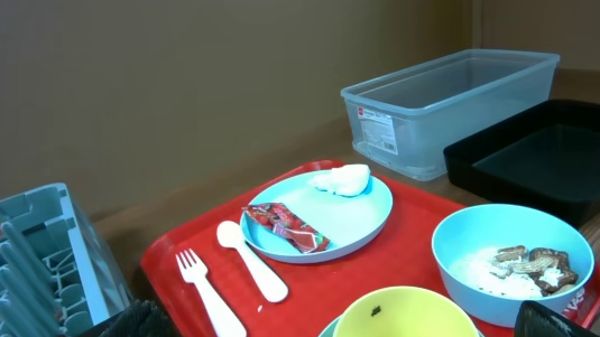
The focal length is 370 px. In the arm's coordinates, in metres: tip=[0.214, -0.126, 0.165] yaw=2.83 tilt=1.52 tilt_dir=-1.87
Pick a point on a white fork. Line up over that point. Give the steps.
White fork: pixel (230, 329)
Going straight down, the gripper lands: below the image
Gap right in the image ~ -0.123 m
Gap up in the image ~ 0.148 m
Image right, in the arm's axes = (cos(yaw), sin(yaw)) = (cos(2.83), sin(2.83)) = (-0.952, 0.307)
Image up, in the arm's axes = (-sin(yaw), cos(yaw)) = (-0.307, -0.952)
Move = gap right * image right + gap up * image up = -0.123 * (-0.952, 0.307) + 0.148 * (-0.307, -0.952) = (0.072, -0.179) m
Target = tip + move = (0.214, -0.126) + (0.072, -0.179) = (0.286, -0.305) m
Length of the move = sqrt(0.072**2 + (-0.179)**2) = 0.193 m
Lined up before moving (within 0.02 m)? 0.193 >= 0.02, so no
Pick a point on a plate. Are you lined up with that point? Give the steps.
Plate: pixel (349, 218)
Going straight down, the gripper lands: below the image
Gap right in the image ~ -0.018 m
Gap up in the image ~ 0.300 m
Image right, in the arm's axes = (cos(yaw), sin(yaw)) = (cos(2.83), sin(2.83)) = (-0.952, 0.307)
Image up, in the arm's axes = (-sin(yaw), cos(yaw)) = (-0.307, -0.952)
Move = gap right * image right + gap up * image up = -0.018 * (-0.952, 0.307) + 0.300 * (-0.307, -0.952) = (-0.075, -0.291) m
Target = tip + move = (0.214, -0.126) + (-0.075, -0.291) = (0.139, -0.417) m
Length of the move = sqrt((-0.075)**2 + (-0.291)**2) = 0.301 m
Lined up (within 0.02 m)? 0.301 >= 0.02, so no
